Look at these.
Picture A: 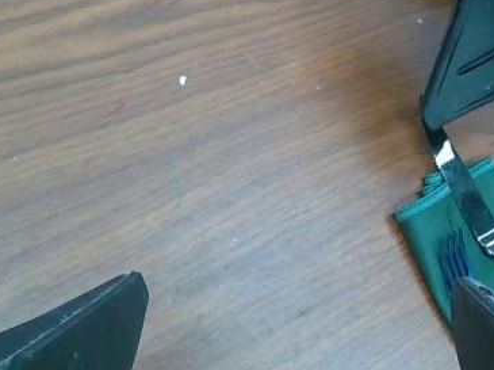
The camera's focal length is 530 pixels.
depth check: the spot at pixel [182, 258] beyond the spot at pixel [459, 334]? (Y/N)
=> Y
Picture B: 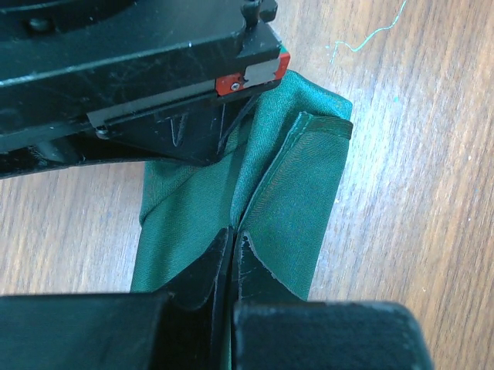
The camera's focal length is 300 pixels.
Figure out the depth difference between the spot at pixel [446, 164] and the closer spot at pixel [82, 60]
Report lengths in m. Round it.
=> My estimate is 0.12 meters.
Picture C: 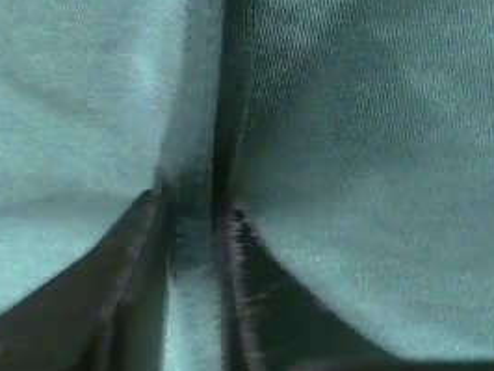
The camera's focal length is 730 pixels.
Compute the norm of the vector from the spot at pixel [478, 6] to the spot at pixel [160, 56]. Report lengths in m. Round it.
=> approx 0.06 meters
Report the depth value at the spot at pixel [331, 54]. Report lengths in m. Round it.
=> It's roughly 0.13 meters from the lens.
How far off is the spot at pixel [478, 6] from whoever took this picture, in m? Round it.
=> 0.13 meters.
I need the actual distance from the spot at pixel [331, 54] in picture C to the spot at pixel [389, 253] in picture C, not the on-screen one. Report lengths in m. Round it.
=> Best guess: 0.05 meters.
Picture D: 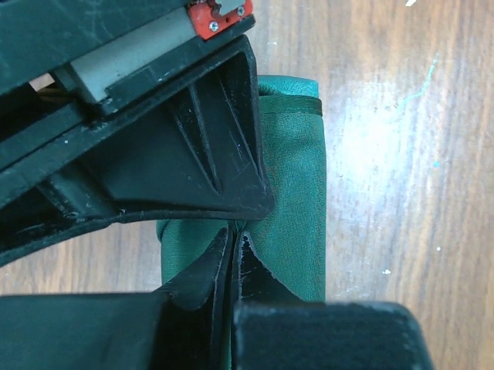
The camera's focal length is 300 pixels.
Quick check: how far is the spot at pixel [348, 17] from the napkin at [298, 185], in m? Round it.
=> Straight line: 0.10 meters.
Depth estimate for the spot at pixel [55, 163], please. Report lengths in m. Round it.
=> About 0.06 meters.
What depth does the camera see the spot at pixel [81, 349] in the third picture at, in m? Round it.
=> Close to 0.07 meters.
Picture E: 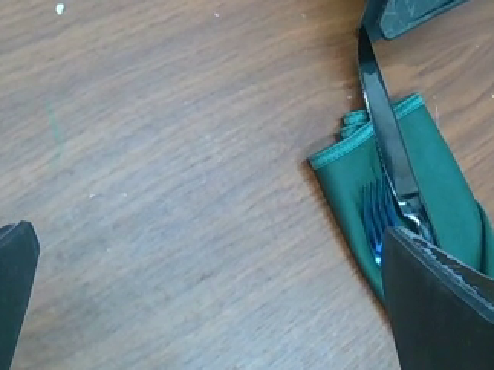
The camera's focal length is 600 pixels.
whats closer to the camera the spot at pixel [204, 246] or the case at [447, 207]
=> I'd say the spot at pixel [204, 246].
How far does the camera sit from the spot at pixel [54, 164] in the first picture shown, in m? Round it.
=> Maybe 0.30 meters.
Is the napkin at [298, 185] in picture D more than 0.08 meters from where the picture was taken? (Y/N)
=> Y
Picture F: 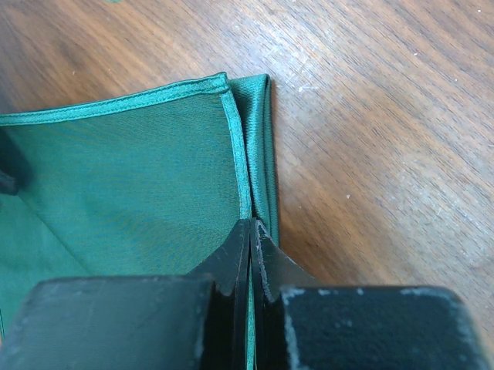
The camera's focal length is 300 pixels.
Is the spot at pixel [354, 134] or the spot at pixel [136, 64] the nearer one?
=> Going with the spot at pixel [354, 134].
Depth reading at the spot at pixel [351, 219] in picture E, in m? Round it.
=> Its depth is about 0.33 meters.
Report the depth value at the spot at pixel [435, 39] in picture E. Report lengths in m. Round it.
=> 0.40 meters or so.
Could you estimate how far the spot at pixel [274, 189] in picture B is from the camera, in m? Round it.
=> It's about 0.15 meters away.
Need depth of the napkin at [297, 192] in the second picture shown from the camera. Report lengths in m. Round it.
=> It's 0.15 meters away.
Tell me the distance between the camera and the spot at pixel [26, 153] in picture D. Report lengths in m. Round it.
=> 0.06 meters or so.
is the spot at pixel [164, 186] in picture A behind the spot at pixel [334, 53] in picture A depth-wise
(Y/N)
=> N
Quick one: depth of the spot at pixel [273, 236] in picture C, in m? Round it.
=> About 0.16 meters from the camera.
